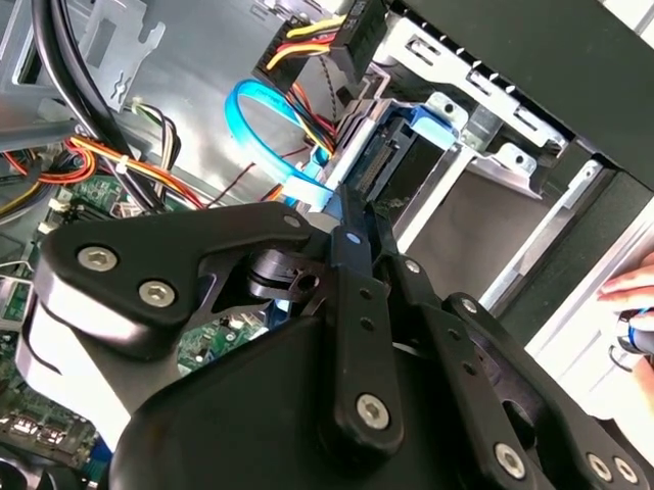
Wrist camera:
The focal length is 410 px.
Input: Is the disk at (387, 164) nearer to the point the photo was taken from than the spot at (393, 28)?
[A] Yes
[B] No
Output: B
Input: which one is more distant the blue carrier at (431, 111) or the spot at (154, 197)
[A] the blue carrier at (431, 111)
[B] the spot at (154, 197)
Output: B
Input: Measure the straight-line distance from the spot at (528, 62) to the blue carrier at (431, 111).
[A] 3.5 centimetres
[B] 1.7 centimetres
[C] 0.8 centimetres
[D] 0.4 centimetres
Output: A
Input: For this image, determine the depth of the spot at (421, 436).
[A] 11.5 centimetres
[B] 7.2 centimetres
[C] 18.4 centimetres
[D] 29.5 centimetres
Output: B
